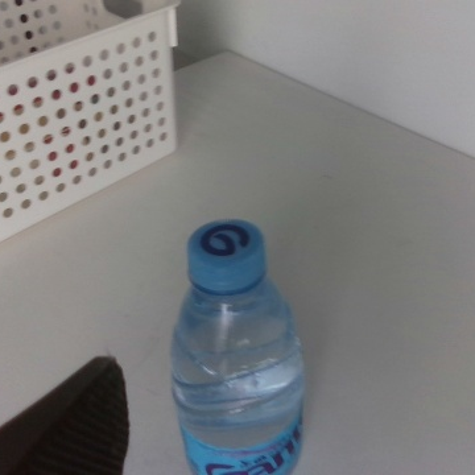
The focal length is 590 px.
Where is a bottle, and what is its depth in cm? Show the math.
Location: (236, 356)
Opposite edges: (172, 347), (300, 347)
Size in the image = 300 - 172 = 128 px
True size ≈ 5.7 cm
Distance from the camera = focal length × true size / size in the image = 590 × 5.7 / 128 = 26.3 cm
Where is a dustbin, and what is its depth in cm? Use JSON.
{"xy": [13, 120], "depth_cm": 44.7}
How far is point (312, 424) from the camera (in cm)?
36.1
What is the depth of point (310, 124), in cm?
64.9
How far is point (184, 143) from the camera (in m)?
0.626
